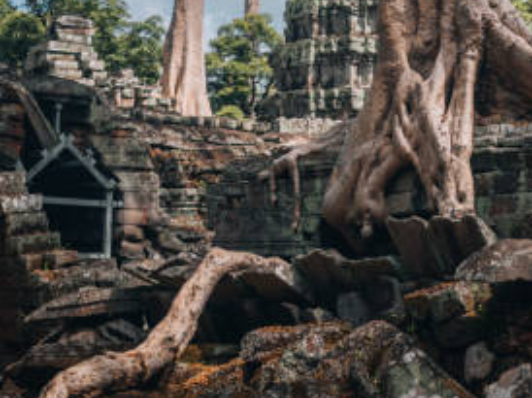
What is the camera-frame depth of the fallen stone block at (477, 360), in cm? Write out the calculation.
Edges: (478, 342), (478, 383)
Actual span parallel to the image plane ~ 23.3 cm
Span in the image = 383 - 342 = 41 px
Focal length ~ 810 px
Distance from the camera = focal length * actual span / span in the image = 810 * 23.3 / 41 = 460.3 cm
